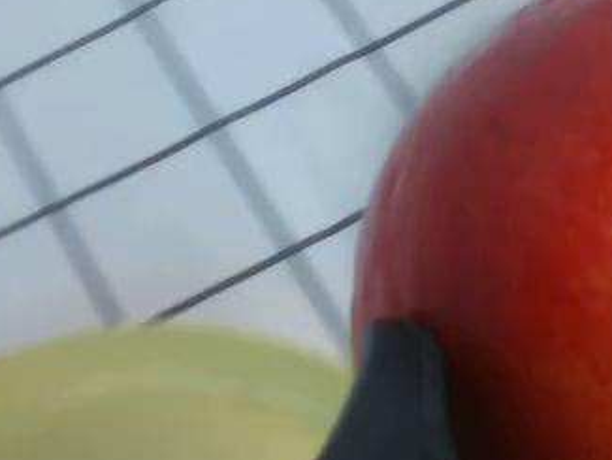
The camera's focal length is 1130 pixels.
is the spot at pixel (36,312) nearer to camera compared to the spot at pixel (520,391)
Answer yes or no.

No.

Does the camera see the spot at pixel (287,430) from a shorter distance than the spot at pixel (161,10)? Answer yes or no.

Yes.

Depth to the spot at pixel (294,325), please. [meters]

0.278 metres.

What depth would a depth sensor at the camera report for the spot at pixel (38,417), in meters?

0.273 metres.

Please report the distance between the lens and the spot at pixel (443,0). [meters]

0.297 metres.

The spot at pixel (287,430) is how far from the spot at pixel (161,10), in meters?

0.119 metres.

